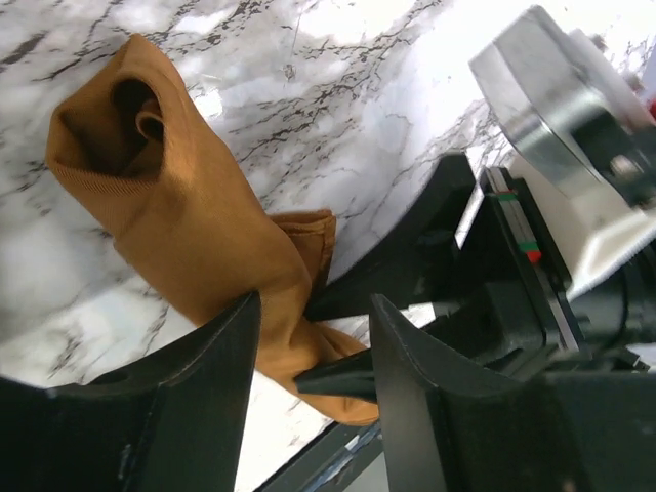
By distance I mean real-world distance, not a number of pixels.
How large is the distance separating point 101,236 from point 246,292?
54 mm

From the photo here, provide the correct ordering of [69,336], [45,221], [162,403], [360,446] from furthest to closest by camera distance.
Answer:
[360,446] → [69,336] → [45,221] → [162,403]

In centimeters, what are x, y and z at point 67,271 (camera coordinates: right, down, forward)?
(-9.1, 0.7, 13.7)

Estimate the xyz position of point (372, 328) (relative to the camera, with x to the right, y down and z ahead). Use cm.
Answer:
(1.5, 2.7, 14.1)

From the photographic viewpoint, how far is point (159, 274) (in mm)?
130

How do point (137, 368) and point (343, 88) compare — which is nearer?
point (137, 368)

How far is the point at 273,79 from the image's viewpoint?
0.512 feet

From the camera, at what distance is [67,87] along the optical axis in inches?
4.49

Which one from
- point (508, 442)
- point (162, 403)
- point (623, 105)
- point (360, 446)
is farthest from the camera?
point (360, 446)

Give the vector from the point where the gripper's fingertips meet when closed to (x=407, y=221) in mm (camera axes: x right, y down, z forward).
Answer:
(41, -32, 33)

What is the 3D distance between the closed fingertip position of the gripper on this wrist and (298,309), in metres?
0.030

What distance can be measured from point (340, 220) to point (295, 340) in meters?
0.072

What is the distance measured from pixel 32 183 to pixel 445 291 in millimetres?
171

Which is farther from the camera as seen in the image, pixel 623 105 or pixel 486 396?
pixel 623 105

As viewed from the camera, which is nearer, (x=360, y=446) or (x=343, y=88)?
(x=343, y=88)

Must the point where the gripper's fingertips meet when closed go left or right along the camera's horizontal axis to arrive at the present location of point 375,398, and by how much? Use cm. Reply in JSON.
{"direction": "right", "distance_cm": 2.8}

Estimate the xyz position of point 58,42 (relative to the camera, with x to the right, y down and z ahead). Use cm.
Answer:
(-7.4, -5.7, 10.8)

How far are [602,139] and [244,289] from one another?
0.118 m

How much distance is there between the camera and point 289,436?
0.968 feet

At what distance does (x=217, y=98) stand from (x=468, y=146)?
19.1 cm

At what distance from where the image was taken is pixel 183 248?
0.125m

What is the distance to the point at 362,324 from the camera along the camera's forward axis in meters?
0.290

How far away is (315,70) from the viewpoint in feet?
0.546

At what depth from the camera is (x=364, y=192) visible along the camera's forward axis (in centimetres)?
22.4

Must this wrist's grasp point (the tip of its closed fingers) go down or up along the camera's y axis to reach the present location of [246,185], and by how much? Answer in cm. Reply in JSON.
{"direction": "up", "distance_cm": 4.2}

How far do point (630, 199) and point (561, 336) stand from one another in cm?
4.7

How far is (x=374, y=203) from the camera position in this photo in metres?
0.235
